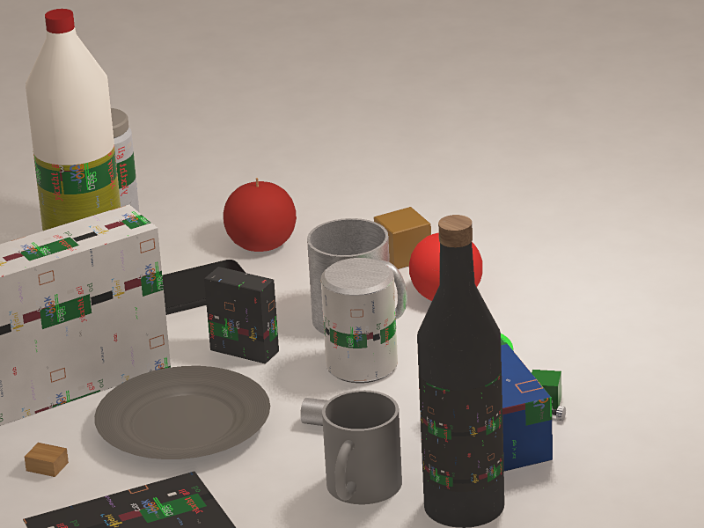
**The plate located at column 182, row 412 from the can located at column 359, row 319, distance?**
About 0.20m

**How far back from the lens is pixel column 390, row 355?**
About 2.62m

**Determine the distance from the bottle located at column 460, row 392 to the block located at column 403, row 233.**
About 0.52m

**what depth is pixel column 512, row 33 at**
About 3.38m

